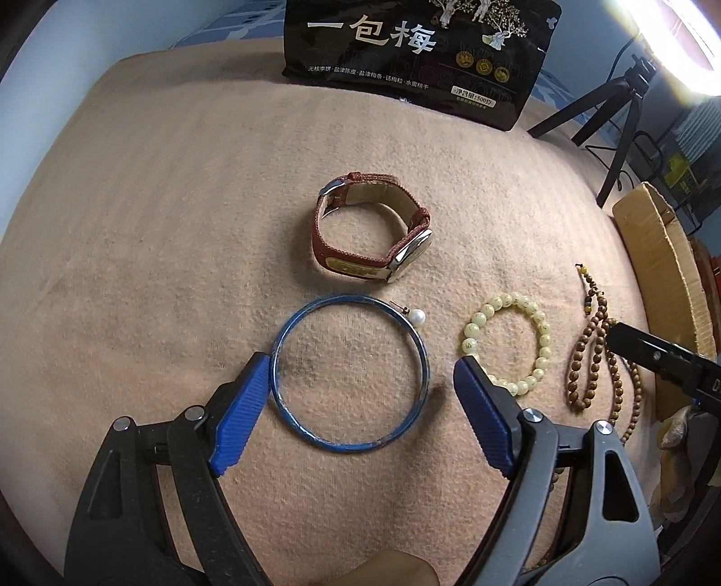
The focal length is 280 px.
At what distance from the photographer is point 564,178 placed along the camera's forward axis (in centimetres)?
22.1

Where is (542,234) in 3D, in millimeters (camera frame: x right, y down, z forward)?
(136, -38, 174)

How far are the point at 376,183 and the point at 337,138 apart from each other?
6.2 cm

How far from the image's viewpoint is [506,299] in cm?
13.9

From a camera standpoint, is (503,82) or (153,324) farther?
(503,82)

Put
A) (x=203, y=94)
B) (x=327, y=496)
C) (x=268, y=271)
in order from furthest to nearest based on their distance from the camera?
(x=203, y=94)
(x=268, y=271)
(x=327, y=496)

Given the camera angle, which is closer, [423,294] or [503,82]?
[423,294]

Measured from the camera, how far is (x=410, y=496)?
97 millimetres

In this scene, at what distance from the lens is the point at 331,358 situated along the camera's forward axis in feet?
0.39

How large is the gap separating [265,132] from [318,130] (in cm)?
3.8

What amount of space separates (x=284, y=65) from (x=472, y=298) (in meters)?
0.28

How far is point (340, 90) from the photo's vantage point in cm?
20.2

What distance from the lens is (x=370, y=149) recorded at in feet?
0.57

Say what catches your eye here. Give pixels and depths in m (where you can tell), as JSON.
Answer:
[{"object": "pearl earring", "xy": [417, 317], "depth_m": 0.131}, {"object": "pale yellow bead bracelet", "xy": [507, 343]}, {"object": "black snack bag", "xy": [415, 54], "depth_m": 0.178}, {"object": "blue bangle", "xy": [349, 372]}, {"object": "red-strapped watch", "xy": [372, 237], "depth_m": 0.145}]

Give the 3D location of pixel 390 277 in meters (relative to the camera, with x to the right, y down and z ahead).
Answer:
(0.013, -0.003, 0.127)

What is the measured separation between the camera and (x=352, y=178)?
0.14 meters

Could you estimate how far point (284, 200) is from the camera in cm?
14.5

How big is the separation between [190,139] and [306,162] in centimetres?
9.4
